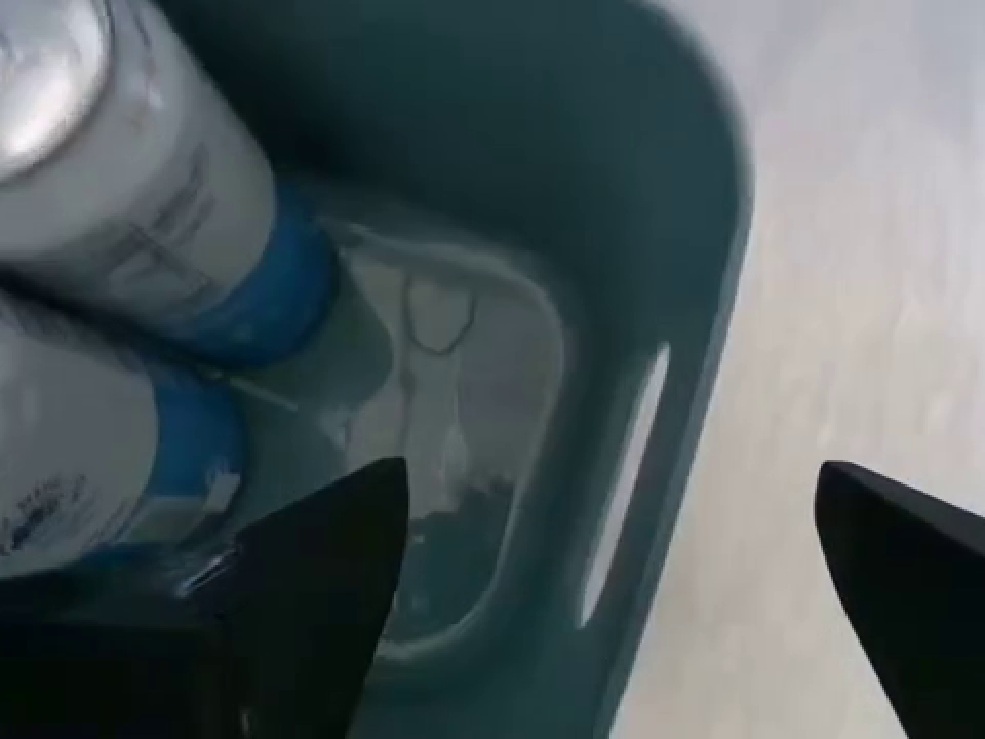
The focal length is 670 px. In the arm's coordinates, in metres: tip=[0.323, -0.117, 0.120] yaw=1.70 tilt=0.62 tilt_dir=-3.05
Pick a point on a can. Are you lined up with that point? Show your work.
Can: pixel (70, 165)
Where the gripper would land if lowered vertically: (555, 526)
Gap right in the image ≈ -0.095 m
Gap up in the image ≈ 0.060 m
Image right, in the arm's axes = (cos(yaw), sin(yaw)) = (cos(1.70), sin(1.70)) = (-0.129, 0.992)
Image up, in the arm's axes = (-sin(yaw), cos(yaw)) = (-0.992, -0.129)
Move = gap right × image right + gap up × image up = -0.095 × (-0.129, 0.992) + 0.060 × (-0.992, -0.129) = (-0.047, -0.102) m
Target = tip + move = (0.323, -0.117) + (-0.047, -0.102) = (0.276, -0.219) m
Distance to move = √((-0.047)² + (-0.102)²) = 0.112 m
Lined up (within 0.02 m)? 0.112 ≥ 0.02, so no
